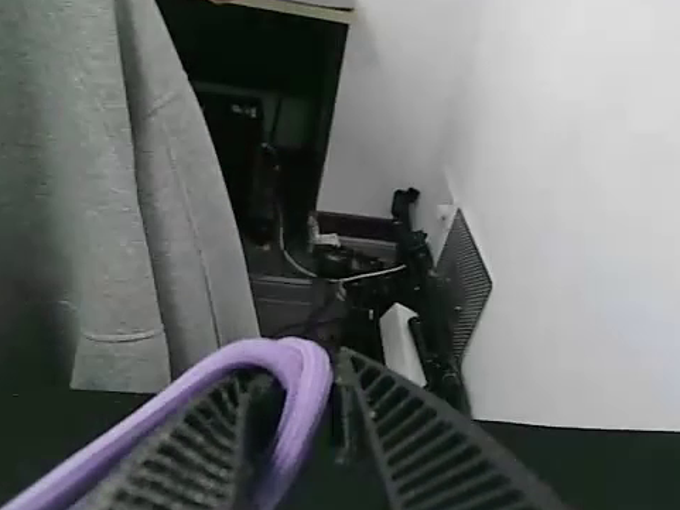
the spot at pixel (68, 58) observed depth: 50.1 cm.
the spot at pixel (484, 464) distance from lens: 9.2 cm.
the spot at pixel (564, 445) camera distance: 42.1 cm.
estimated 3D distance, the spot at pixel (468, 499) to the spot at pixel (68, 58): 50.6 cm.
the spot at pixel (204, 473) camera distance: 9.5 cm.
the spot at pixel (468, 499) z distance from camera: 8.8 cm.
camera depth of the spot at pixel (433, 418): 10.2 cm.
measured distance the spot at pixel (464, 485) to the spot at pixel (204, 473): 3.8 cm.
